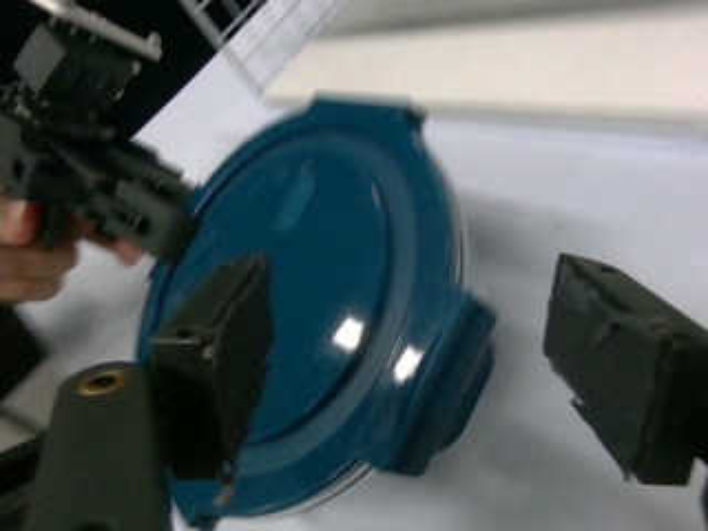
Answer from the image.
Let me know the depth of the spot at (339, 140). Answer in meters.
0.183
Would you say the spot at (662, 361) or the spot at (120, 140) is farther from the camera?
spot at (120, 140)
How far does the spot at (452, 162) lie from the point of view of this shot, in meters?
0.277
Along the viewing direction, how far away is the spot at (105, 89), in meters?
0.259
